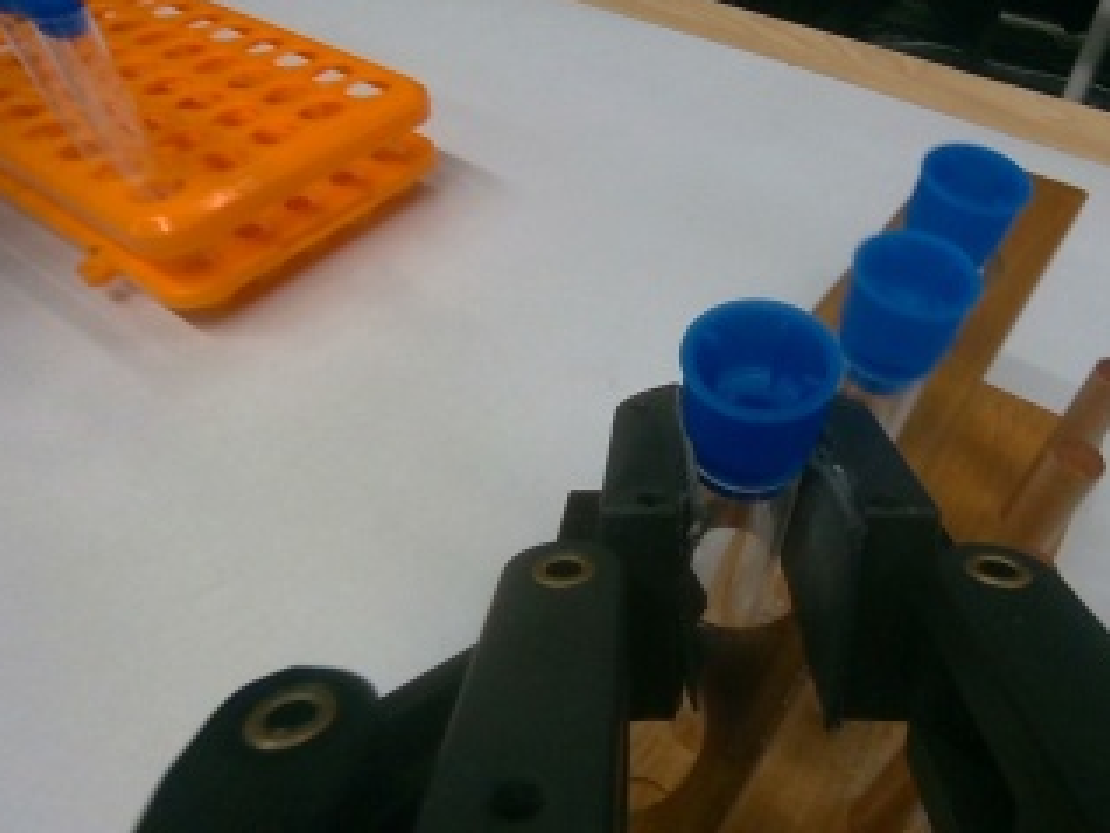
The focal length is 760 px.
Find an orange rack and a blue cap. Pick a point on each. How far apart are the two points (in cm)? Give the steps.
Orange rack: at (288, 145), depth: about 26.6 cm
Blue cap: at (975, 190), depth: about 11.3 cm
Gap in the image plane: about 18.8 cm
Depth gap = 26.6 - 11.3 = 15.3 cm
Total distance = sqrt(gap in the image plane^2 + depth gap^2) = sqrt(18.8^2 + 15.3^2) = 24.2 cm
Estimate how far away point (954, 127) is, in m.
0.370
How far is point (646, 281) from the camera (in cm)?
29.2
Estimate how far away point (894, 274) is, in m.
0.099
